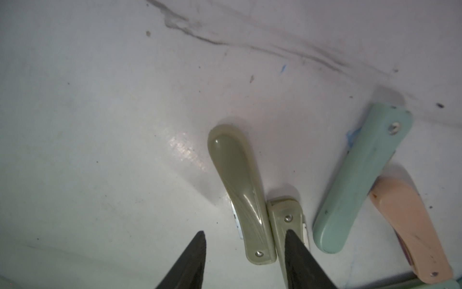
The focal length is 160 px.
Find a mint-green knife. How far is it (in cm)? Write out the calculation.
Location: (387, 125)
Endpoints: (322, 250), (396, 106)
Apparent span = √((396 − 322)² + (250 − 106)²) = 162 px
Physical span ≈ 9.4 cm
Distance = focal length × physical span ÷ apparent span = 160 × 9.4 ÷ 162 = 9.3 cm
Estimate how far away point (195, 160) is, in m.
0.102
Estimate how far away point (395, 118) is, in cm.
8.5
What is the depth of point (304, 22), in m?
0.079
